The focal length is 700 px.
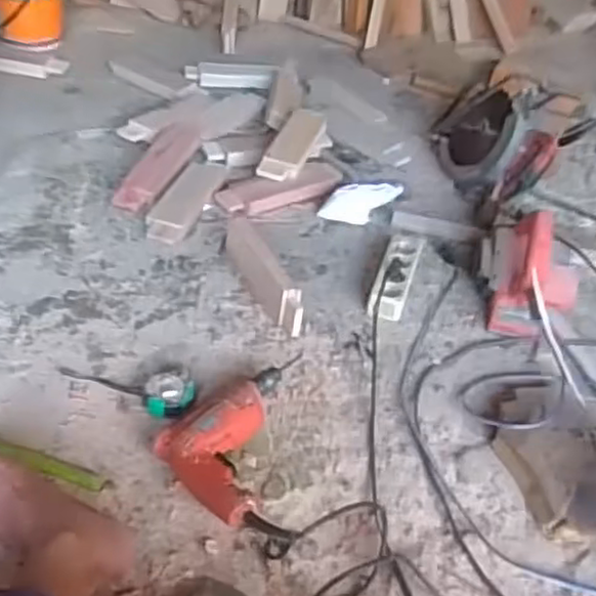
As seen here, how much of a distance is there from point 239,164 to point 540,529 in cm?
90.1

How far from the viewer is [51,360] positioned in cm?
99.5

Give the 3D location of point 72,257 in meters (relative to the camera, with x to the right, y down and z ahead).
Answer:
(-0.393, -0.070, 1.191)

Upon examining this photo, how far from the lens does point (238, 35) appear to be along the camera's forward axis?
2.000 meters

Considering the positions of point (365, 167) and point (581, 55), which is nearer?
point (365, 167)

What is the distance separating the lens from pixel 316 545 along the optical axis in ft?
2.766

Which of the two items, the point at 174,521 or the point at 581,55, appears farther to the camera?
the point at 581,55

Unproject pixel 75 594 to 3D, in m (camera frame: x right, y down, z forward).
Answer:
(-0.217, 0.289, 0.639)

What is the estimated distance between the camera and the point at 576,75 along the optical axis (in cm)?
207.1

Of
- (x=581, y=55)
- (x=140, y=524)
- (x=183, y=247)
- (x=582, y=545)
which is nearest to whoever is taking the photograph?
(x=140, y=524)

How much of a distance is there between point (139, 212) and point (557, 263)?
2.419ft

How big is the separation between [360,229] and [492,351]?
351mm

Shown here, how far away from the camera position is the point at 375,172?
1523 millimetres

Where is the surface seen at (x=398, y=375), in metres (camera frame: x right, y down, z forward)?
(0.152, 0.120, 1.078)

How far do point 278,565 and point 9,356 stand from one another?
0.500 meters

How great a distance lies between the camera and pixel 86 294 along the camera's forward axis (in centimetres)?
112.5

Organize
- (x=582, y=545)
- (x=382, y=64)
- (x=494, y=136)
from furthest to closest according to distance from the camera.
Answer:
(x=382, y=64) > (x=494, y=136) > (x=582, y=545)

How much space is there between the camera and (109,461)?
878mm

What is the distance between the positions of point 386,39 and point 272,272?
3.492ft

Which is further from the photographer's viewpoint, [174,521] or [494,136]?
[494,136]

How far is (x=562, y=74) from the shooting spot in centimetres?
207.3

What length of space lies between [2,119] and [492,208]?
1028 mm

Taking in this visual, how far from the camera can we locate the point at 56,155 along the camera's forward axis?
142.1cm
